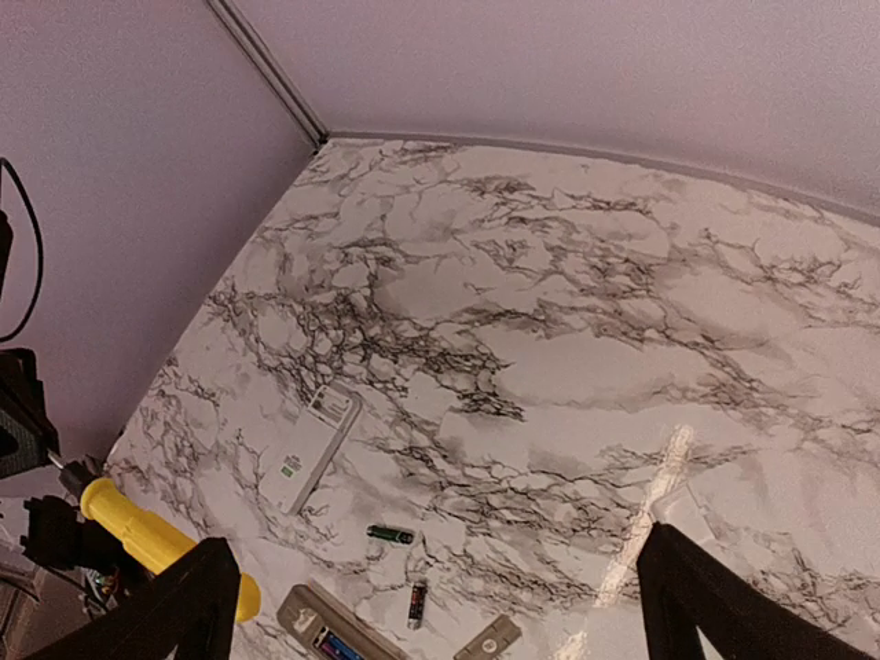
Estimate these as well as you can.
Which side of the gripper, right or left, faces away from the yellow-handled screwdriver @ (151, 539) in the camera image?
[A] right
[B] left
A
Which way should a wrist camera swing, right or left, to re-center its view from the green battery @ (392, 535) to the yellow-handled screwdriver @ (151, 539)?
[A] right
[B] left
B
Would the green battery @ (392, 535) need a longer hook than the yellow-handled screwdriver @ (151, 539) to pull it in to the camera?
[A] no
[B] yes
B
